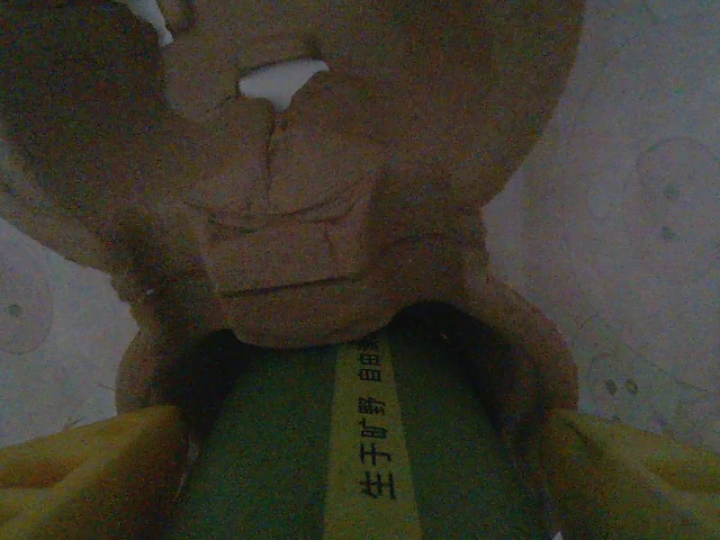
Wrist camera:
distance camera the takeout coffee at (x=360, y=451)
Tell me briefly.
Approximately 7 centimeters.

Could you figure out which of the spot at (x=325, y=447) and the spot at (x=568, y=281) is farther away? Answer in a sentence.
The spot at (x=568, y=281) sits farther back.

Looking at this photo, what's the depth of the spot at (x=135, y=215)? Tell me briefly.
Maybe 9 centimeters.

